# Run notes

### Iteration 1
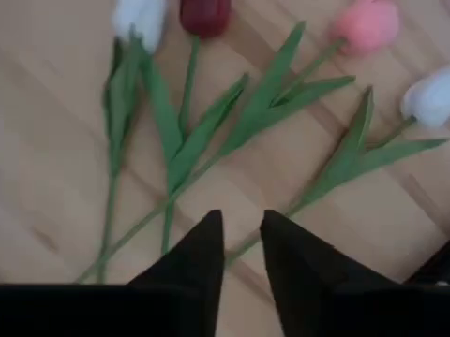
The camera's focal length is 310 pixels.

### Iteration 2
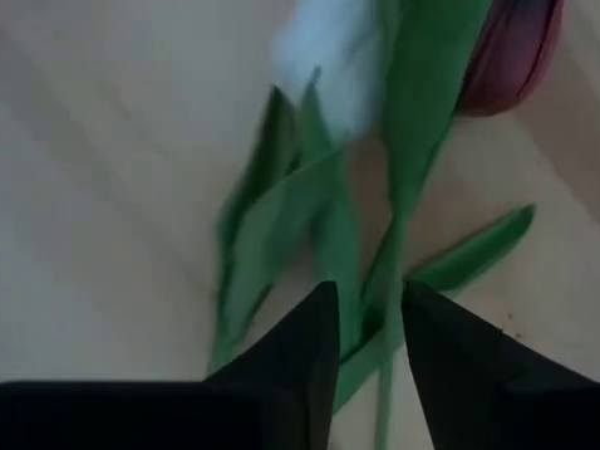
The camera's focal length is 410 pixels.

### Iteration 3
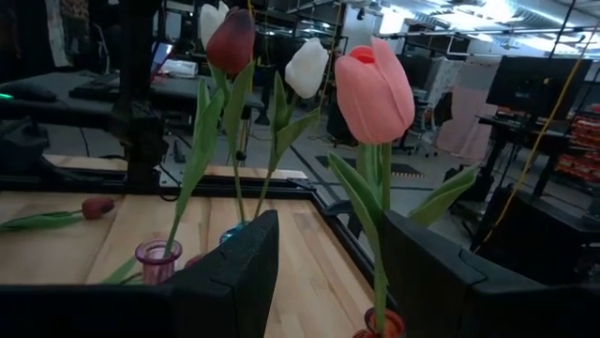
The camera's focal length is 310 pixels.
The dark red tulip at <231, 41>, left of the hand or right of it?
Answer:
left
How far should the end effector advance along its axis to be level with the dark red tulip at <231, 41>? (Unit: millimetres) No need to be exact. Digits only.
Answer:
137
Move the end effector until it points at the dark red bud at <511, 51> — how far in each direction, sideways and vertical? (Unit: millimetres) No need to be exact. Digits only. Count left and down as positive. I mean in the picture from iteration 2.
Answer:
(-33, -61)
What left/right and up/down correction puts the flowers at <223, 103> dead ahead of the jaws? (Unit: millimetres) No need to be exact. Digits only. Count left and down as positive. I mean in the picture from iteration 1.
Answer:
(+6, -23)
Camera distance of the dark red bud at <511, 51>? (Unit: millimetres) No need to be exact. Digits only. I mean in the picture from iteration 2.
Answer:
101
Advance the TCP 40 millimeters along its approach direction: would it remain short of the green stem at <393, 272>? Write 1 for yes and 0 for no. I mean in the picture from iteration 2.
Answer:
0
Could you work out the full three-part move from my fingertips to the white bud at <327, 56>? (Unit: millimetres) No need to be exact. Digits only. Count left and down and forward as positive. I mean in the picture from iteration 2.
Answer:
(+13, -60, +14)
